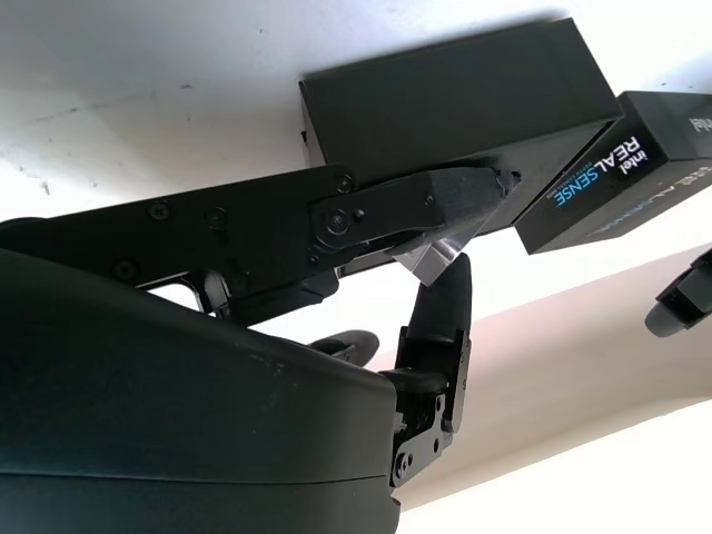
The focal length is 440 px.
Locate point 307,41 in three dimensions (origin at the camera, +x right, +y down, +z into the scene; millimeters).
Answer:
(-15, -59, 113)

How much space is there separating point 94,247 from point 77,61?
60mm

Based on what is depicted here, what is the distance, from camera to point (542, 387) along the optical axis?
0.70 metres

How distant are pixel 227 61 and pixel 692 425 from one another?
30.56 inches

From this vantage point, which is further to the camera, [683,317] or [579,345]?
[579,345]

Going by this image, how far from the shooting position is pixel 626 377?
0.69 meters

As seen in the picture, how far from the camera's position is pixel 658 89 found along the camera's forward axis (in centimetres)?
18.1

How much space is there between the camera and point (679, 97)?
0.19 metres

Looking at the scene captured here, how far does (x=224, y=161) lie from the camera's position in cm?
14.4

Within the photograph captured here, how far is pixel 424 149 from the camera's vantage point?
0.346ft

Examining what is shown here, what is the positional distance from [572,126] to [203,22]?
0.309 ft

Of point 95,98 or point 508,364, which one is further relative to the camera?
point 508,364

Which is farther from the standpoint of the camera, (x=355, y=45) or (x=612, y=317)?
(x=612, y=317)

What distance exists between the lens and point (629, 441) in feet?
2.12

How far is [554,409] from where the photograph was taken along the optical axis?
690mm

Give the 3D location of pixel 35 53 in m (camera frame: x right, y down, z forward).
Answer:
(-0.074, -0.048, 0.097)

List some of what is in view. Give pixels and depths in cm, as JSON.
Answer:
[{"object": "box", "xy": [445, 100], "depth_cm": 11.5}]
